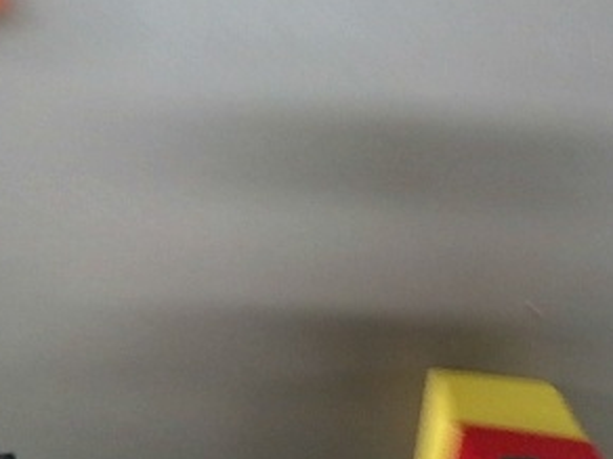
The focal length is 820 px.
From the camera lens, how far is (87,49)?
0.307 m

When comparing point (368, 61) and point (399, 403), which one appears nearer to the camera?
point (368, 61)

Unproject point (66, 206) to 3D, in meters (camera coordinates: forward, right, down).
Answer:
(0.323, -0.095, -0.009)

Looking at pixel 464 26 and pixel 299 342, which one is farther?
pixel 299 342

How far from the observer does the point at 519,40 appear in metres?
0.302

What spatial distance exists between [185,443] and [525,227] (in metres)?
0.166

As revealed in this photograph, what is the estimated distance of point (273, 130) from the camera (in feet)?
1.028

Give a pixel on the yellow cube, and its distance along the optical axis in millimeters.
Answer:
[492,413], 305 millimeters

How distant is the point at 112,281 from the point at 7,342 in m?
0.052

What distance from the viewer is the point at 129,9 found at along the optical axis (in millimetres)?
303

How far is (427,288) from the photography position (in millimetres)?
328

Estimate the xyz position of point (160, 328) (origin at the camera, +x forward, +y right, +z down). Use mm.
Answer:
(335, -59, 40)

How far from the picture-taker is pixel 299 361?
33.7 cm

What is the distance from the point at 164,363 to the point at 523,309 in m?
0.147

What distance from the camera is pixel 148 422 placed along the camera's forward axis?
34.6 centimetres

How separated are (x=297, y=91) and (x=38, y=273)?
128 millimetres

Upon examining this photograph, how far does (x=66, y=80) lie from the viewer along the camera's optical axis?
1.018 ft
